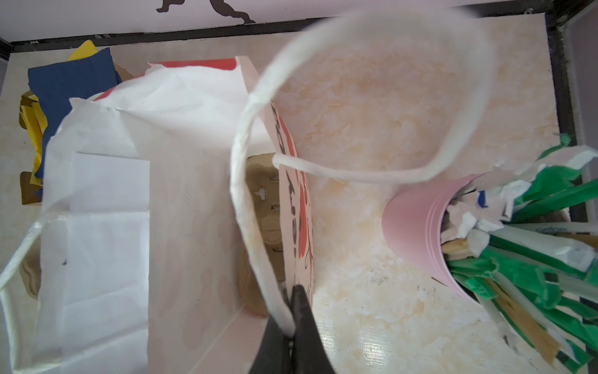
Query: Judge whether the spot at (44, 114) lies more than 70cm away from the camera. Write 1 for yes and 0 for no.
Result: 0
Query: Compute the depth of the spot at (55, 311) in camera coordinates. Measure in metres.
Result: 0.112m
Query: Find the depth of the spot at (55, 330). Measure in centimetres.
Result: 11.1cm
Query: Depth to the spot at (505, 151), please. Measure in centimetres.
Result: 32.0cm
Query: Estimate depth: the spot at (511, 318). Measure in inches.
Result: 5.2in
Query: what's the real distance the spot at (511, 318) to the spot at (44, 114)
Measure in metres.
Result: 0.716m
